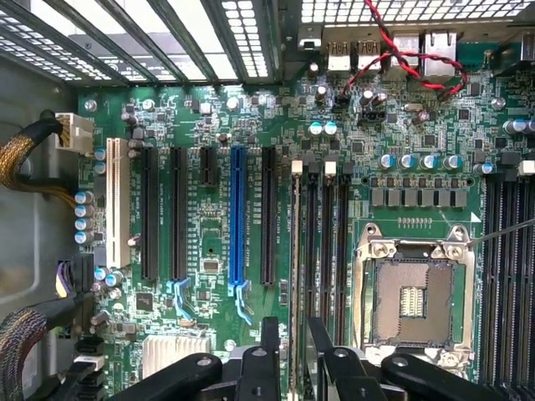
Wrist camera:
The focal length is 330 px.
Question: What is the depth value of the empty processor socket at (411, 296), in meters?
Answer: About 0.215 m

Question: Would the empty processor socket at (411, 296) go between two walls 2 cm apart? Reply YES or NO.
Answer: NO

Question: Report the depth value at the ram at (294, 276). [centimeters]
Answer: About 22.1 cm

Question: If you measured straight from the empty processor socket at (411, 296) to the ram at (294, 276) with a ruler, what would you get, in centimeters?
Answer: About 7.8 cm

